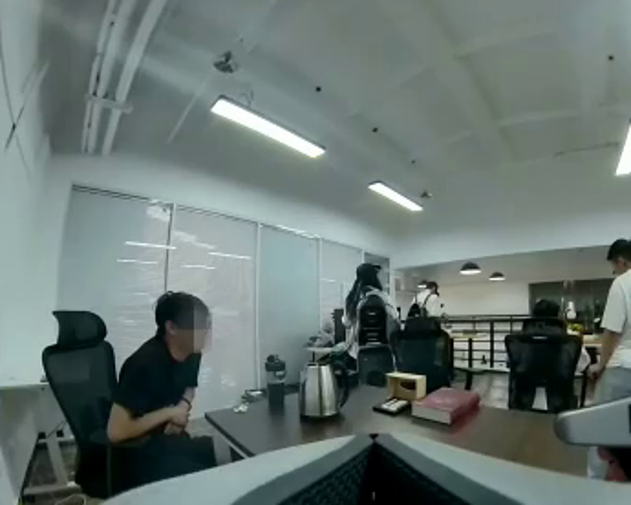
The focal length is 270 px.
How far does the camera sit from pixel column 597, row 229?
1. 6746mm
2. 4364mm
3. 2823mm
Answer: 3
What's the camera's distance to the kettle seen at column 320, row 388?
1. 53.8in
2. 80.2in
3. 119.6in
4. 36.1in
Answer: 4
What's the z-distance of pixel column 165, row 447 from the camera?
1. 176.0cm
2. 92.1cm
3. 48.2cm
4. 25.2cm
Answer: 2
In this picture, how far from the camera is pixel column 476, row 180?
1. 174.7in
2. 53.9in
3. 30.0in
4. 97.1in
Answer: 1
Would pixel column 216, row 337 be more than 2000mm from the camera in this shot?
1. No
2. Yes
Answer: 2
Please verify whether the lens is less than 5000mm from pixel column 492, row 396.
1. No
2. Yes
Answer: 2
